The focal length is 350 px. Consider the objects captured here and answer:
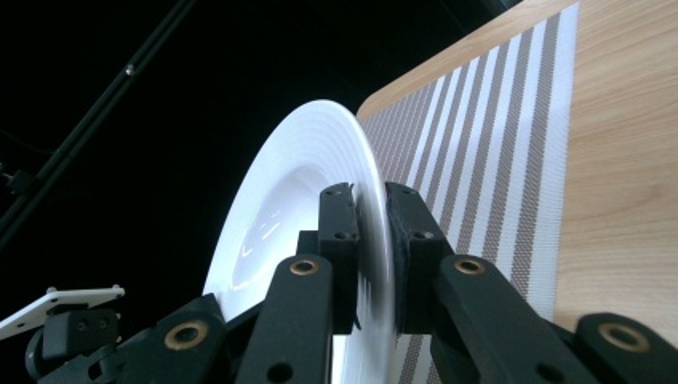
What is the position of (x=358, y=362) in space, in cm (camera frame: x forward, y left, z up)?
(8.7, -0.5, -4.3)

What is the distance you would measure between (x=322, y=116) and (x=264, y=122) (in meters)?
1.095

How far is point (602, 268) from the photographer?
0.172 metres

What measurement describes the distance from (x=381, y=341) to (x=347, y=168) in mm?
72

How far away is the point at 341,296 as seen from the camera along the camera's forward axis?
81 millimetres

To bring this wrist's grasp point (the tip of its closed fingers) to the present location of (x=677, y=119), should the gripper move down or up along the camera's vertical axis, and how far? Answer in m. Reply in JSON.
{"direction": "up", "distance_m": 0.046}

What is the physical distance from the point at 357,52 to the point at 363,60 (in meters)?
0.040

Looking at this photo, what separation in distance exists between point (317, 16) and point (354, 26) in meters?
0.139

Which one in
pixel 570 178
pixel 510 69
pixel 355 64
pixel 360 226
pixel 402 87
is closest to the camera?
pixel 360 226

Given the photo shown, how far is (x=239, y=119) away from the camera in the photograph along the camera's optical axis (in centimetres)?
116.6

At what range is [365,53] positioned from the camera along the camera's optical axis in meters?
1.340

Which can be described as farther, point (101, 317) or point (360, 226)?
point (101, 317)

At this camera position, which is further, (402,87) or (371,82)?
(371,82)

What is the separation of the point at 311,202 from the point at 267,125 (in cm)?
107.7

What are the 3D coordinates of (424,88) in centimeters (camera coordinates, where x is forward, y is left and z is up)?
(41.7, -10.5, 12.5)

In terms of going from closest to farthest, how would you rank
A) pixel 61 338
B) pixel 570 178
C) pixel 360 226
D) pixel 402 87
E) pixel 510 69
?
pixel 360 226, pixel 570 178, pixel 61 338, pixel 510 69, pixel 402 87

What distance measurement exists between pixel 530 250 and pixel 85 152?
105.6cm

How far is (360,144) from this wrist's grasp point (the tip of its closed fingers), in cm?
2.5

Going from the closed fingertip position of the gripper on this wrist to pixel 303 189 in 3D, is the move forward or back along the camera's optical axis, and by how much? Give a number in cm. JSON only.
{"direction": "forward", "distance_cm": 8.7}

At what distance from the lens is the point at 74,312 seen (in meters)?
0.249

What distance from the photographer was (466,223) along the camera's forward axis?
0.854ft

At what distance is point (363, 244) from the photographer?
0.314 ft

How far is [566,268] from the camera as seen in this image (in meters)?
0.186

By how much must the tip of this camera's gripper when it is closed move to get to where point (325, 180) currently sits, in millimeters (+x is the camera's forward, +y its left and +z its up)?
(63, 15, 15)

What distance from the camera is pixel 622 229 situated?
0.174 metres

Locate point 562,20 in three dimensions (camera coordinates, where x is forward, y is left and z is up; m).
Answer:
(0.286, -0.187, 0.144)

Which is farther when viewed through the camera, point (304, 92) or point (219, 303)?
point (304, 92)
